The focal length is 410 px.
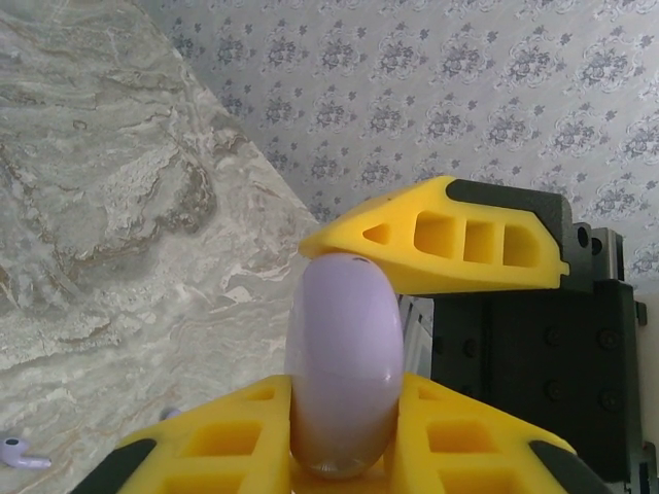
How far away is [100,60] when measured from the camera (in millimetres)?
459

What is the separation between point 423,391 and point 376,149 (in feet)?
1.922

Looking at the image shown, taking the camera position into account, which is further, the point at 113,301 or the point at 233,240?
the point at 233,240

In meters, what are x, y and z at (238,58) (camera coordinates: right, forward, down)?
(-0.150, 0.628, -0.297)

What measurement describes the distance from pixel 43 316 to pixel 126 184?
15.9 centimetres

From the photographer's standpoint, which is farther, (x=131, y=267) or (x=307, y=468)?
(x=131, y=267)

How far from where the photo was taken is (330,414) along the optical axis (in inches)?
2.85

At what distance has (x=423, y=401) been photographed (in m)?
0.074

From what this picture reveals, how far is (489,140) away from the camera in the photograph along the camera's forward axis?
580mm

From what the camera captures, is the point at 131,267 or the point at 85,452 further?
the point at 131,267

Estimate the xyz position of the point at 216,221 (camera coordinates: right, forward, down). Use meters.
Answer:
(-0.140, 0.479, -0.031)

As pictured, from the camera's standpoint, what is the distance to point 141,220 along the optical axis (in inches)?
15.82

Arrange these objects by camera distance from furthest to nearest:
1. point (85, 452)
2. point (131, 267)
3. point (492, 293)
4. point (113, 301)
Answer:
point (131, 267) → point (113, 301) → point (85, 452) → point (492, 293)

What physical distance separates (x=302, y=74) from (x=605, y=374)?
597 millimetres

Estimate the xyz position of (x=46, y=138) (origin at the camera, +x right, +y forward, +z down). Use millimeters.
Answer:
(-264, 366, -100)

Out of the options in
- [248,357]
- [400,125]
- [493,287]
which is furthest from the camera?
[400,125]

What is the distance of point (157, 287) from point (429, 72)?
1.474ft

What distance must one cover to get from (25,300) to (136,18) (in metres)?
0.431

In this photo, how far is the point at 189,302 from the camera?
401 millimetres

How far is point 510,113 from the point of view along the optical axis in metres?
0.556

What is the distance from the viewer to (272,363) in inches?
17.38

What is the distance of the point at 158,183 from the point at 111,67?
0.158m

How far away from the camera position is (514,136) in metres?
0.568
